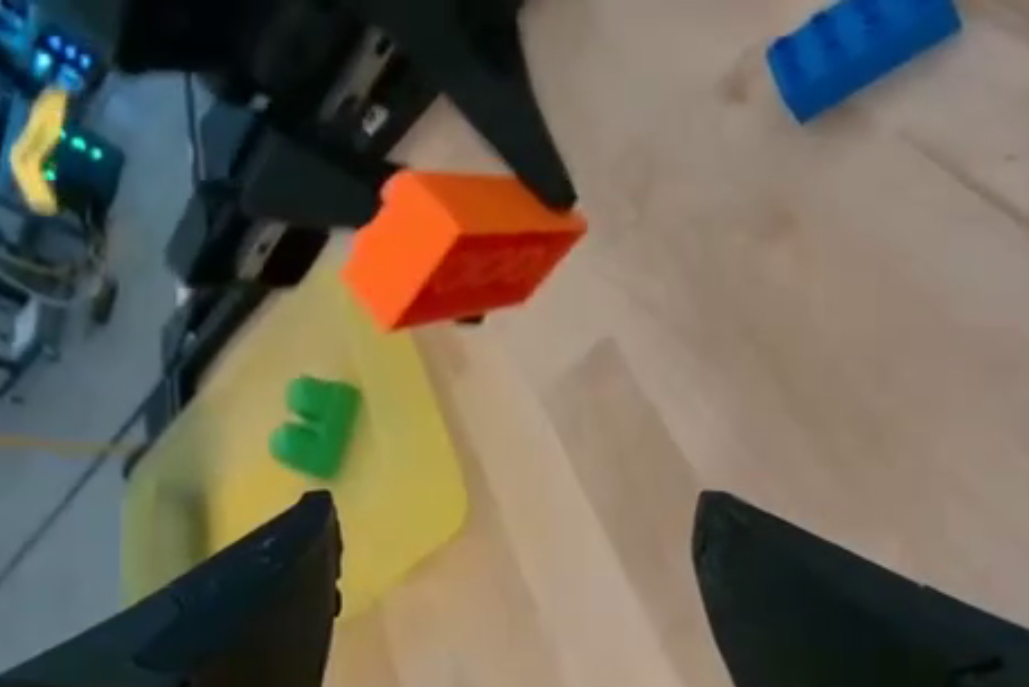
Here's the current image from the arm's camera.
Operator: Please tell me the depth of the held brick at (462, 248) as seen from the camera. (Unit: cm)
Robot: 16.5
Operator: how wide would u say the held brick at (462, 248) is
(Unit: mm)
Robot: 35
